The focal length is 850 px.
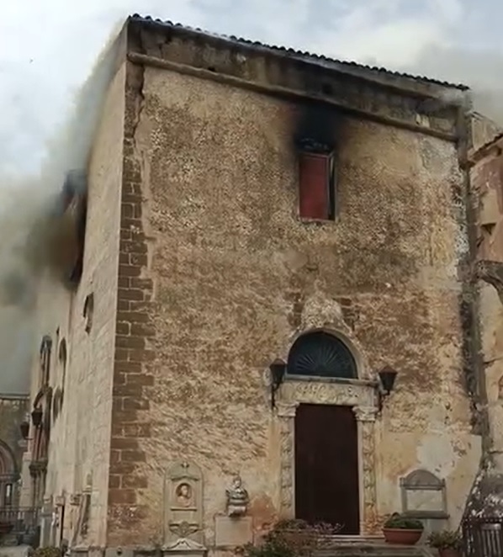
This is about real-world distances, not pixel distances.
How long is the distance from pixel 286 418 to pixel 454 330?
11.7 ft

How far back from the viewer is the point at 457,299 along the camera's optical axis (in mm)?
14742

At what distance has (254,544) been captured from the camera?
12.2 meters

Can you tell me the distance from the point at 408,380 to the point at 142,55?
6.72 meters

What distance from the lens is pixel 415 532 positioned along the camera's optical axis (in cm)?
1246

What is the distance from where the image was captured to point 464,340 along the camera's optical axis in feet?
47.8

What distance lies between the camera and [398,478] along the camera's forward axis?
1345 cm

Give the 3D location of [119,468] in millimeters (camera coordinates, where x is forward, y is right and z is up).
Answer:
(11672, -1812, -2594)

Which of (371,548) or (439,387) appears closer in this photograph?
(371,548)

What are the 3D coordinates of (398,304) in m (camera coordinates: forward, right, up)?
(14.23, 2.45, -0.43)

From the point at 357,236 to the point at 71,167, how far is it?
6.33m

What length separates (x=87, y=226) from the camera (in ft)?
50.7

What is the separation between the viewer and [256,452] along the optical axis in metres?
12.6

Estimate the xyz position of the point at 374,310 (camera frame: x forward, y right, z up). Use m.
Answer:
(14.03, 2.03, -0.53)

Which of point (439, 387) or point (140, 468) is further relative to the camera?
point (439, 387)

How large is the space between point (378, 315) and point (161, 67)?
5310 millimetres

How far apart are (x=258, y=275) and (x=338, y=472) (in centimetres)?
329

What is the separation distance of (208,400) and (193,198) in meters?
3.13

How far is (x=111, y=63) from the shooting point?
46.8ft

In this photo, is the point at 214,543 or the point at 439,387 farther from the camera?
the point at 439,387

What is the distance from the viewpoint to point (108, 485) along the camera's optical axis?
38.0 ft
